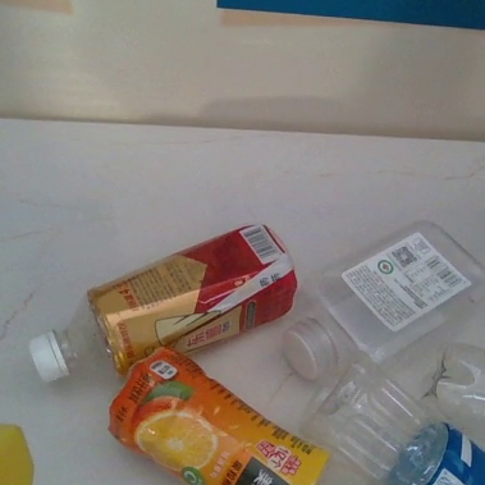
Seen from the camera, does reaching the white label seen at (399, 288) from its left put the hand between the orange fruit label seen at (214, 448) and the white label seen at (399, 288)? yes
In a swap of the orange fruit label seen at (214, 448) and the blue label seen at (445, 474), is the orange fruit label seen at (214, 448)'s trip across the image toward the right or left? right
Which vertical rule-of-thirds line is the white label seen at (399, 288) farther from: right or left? left
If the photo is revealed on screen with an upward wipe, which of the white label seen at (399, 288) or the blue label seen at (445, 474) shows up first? the blue label
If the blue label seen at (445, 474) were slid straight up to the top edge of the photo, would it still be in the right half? yes
